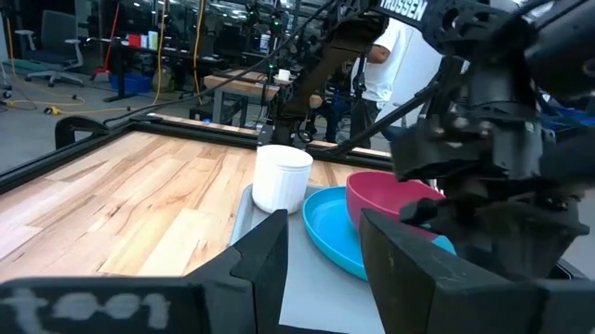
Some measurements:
Measured along the approach axis, the fingertips are short of the cup by 30.8 cm.
For alignment with the cup, the direction of travel is left.
